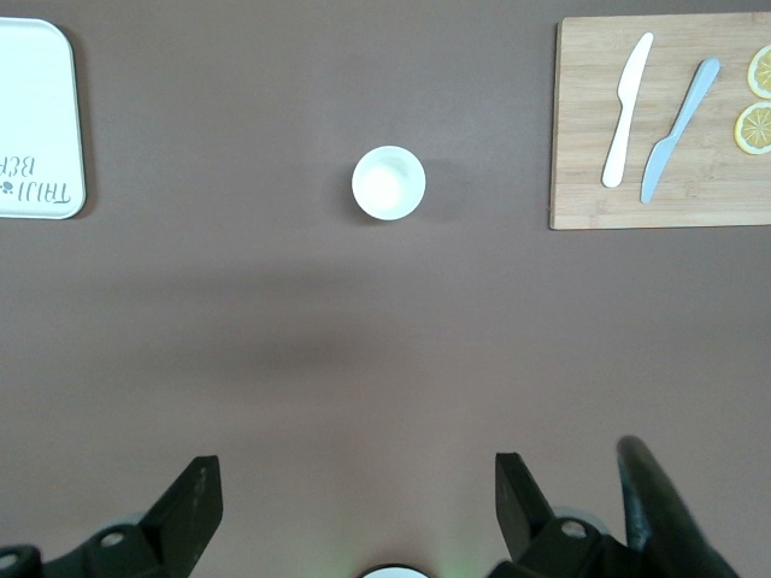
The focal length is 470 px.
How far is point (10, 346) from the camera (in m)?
0.60
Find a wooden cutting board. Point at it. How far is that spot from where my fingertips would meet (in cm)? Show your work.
Where the fingertips would meet: pixel (357, 460), depth ≈ 16.4 cm
Wooden cutting board: pixel (713, 186), depth ≈ 56.0 cm
Forward = object depth − fingertip depth = 56.0 − 16.4 = 39.6 cm
Right of the fingertips ≈ 40.5 cm
Down from the fingertips ≈ -18.7 cm
Distance = √(forward² + right² + down²) = √(39.6² + 40.5² + (-18.7)²) = 59.6 cm
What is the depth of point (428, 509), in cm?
65.0
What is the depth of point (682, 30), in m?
0.53
